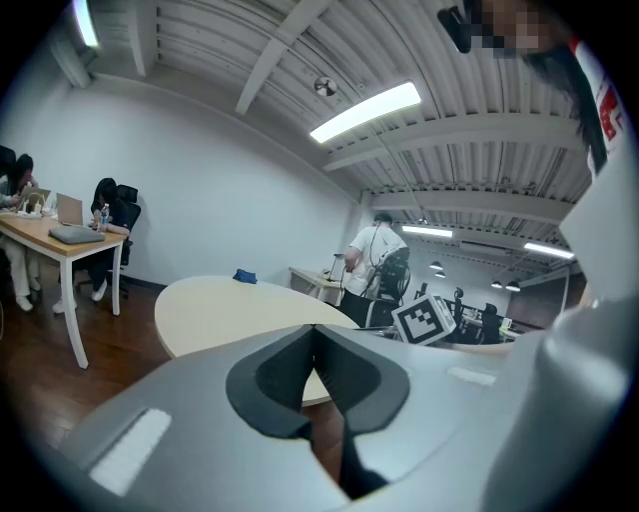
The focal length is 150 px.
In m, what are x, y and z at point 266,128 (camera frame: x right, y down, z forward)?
(-0.677, -1.705, 1.615)

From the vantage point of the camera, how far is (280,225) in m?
2.140

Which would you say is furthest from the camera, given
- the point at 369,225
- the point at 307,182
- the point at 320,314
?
the point at 369,225

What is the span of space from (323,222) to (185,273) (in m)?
2.210

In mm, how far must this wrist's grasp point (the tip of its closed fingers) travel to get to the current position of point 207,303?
582

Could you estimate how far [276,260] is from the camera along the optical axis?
7.244 ft

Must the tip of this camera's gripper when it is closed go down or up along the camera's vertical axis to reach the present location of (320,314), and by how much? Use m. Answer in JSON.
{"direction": "down", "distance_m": 0.269}

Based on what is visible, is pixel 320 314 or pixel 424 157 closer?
pixel 320 314

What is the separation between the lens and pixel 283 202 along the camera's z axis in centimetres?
209.2

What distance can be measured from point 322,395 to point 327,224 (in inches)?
100.64

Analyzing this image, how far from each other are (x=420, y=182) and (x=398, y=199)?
534 millimetres

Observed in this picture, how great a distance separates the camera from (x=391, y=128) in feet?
4.396

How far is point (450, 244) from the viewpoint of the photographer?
10.626 feet

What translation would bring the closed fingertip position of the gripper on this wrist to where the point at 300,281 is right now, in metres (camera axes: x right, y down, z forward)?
(-0.263, 0.354, 2.185)

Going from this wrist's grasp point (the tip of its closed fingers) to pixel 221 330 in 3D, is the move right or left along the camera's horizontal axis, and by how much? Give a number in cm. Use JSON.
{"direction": "left", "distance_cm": 29.3}

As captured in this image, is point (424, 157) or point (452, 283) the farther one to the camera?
point (452, 283)

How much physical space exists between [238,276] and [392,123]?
84.83 inches

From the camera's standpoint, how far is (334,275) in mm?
2277

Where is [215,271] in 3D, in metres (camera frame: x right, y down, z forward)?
(-1.310, 0.211, 1.730)

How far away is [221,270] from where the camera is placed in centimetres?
177.1

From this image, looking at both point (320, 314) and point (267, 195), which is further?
point (267, 195)

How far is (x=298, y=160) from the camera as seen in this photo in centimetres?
207.3

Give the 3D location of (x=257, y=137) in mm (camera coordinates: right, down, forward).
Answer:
(-794, -1577, 1635)

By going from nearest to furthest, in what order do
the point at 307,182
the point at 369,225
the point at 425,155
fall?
the point at 425,155
the point at 307,182
the point at 369,225

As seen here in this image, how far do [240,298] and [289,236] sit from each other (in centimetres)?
168.1

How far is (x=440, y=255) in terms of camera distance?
11.501ft

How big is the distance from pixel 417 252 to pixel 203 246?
4986 millimetres
